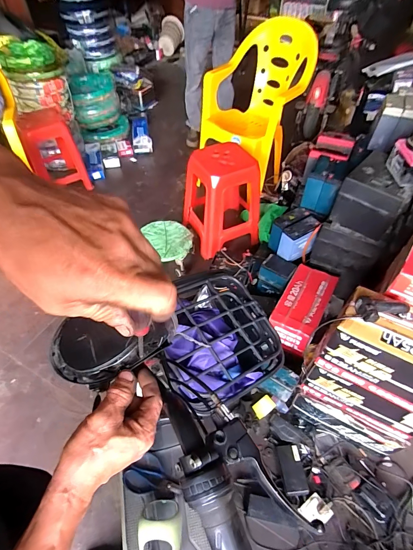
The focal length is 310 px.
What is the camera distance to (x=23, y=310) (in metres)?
1.601

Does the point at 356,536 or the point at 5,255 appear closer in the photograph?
the point at 5,255

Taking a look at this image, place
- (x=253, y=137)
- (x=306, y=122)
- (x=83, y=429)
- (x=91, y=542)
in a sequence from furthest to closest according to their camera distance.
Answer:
(x=306, y=122), (x=253, y=137), (x=91, y=542), (x=83, y=429)

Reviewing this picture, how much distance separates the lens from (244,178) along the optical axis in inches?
62.73

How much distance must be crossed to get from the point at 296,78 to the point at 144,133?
1251mm

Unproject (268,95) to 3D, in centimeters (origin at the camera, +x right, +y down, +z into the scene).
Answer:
(35.7, -99.5, 207.1)

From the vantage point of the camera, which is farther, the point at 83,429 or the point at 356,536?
the point at 356,536

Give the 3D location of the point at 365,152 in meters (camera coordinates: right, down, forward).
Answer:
(0.696, -0.502, 1.513)

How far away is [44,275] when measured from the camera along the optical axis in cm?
17.6

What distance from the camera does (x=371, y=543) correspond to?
85.3 centimetres

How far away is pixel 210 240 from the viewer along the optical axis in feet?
5.641

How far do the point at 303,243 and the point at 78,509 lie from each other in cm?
142.6

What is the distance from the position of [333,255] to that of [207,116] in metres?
1.144

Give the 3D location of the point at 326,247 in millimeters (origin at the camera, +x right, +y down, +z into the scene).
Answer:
(547, -97, 1472)

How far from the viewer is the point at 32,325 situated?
155.4 centimetres

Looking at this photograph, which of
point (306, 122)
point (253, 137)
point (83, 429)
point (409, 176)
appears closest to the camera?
point (83, 429)

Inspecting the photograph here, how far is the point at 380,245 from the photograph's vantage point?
1309 millimetres

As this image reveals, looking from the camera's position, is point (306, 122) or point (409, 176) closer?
point (409, 176)

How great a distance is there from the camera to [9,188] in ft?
0.591

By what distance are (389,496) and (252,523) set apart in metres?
0.478

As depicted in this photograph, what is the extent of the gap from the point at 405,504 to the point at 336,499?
232mm

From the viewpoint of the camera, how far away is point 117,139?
266.1 centimetres

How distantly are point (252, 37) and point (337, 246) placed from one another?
4.315 ft
